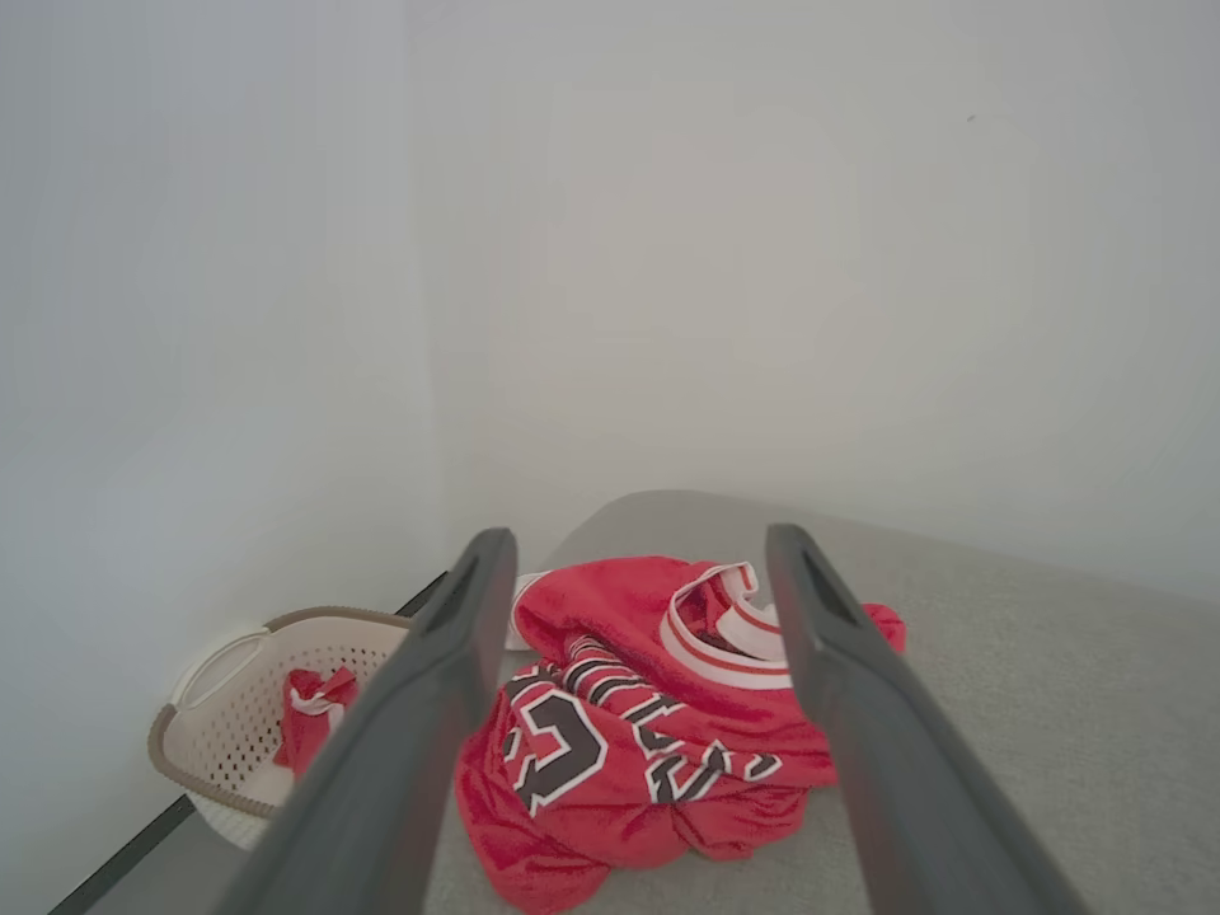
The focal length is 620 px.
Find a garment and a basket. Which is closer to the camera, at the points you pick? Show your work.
Garment: pixel (639, 711), depth ≈ 25.9 cm
Basket: pixel (231, 711), depth ≈ 59.4 cm
Depths: 25.9 < 59.4
Closer to the camera: garment
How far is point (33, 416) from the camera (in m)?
0.409
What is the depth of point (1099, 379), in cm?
55.5
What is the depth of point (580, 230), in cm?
64.2
